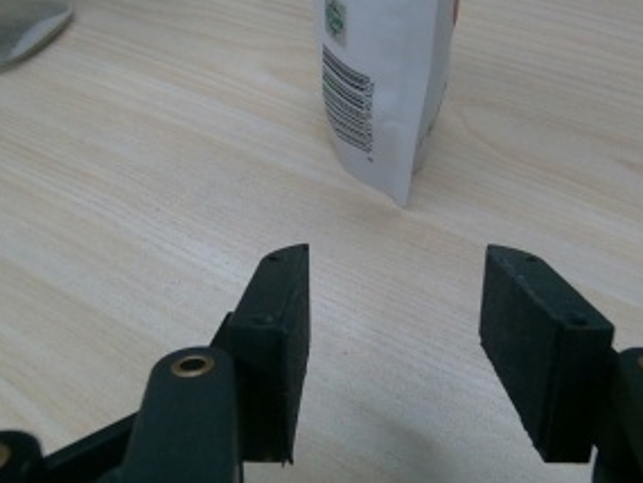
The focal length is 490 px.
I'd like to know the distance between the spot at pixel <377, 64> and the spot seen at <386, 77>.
0.005m
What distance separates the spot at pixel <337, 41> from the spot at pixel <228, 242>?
0.073m
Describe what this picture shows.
A black two-fingered gripper is open above a light wood-grain surface, with a white barcoded package standing ahead of it and part of a greyish object at the top left.
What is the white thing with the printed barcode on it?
It is a white package that looks like a pouch.
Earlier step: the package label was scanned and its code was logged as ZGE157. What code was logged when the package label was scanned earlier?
The logged code was ZGE157.
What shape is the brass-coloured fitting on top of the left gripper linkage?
It is a round ring with a hole in the middle.
